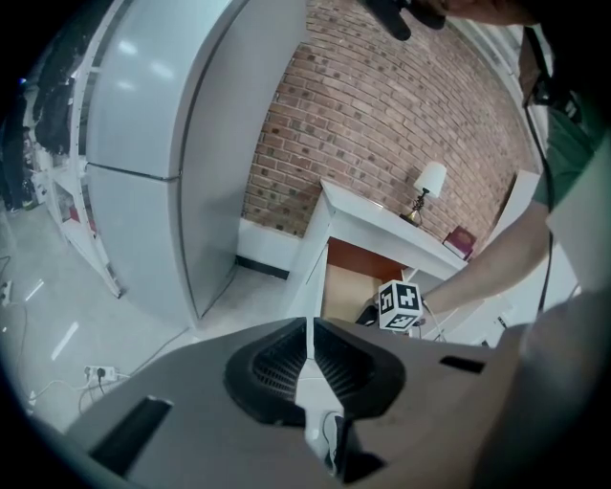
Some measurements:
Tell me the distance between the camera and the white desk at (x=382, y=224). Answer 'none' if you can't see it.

roughly 0.279 m

